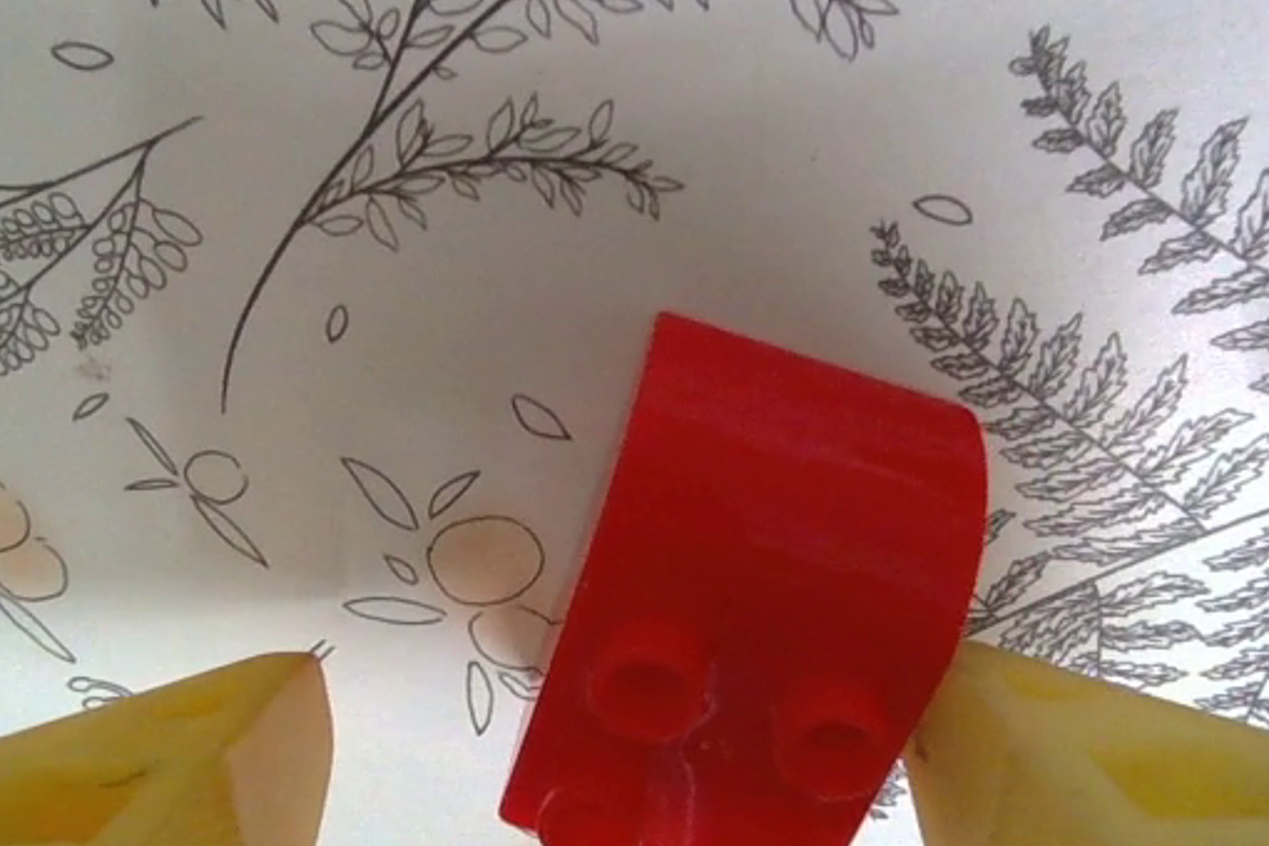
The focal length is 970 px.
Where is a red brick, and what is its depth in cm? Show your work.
Position in the image: (790, 538)
Opposite edges: (580, 577), (933, 690)
Size in the image = sqrt((933 - 580)**2 + (690 - 577)**2) = 371 px
Physical size ~ 3.1 cm
Distance from the camera = focal length * physical size / size in the image = 970 * 3.1 / 371 = 8.1 cm
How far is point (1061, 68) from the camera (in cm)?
8.1
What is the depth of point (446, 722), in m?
0.112
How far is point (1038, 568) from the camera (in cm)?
9.7
